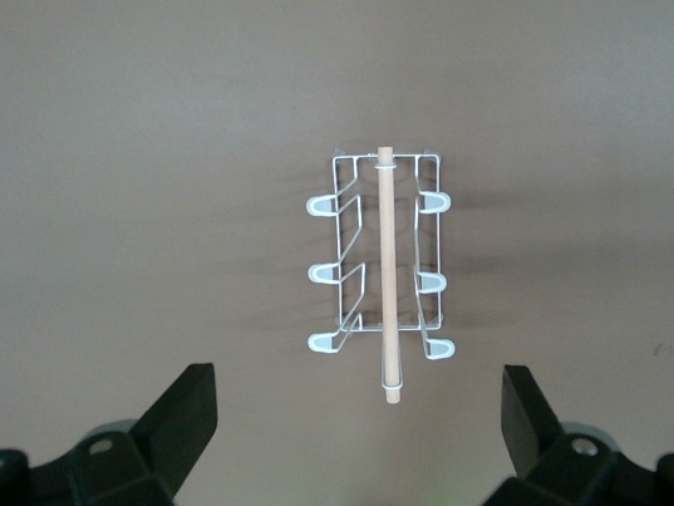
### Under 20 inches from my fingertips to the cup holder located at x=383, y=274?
Yes

